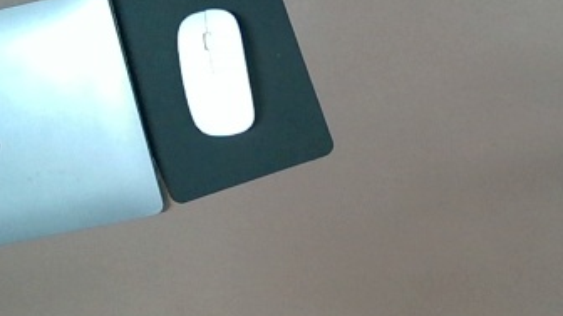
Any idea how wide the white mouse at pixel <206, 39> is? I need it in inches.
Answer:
approx. 2.2 inches
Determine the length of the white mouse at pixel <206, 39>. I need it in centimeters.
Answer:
approx. 11.1 centimeters
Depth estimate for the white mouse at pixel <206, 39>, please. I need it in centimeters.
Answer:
approx. 56.9 centimeters
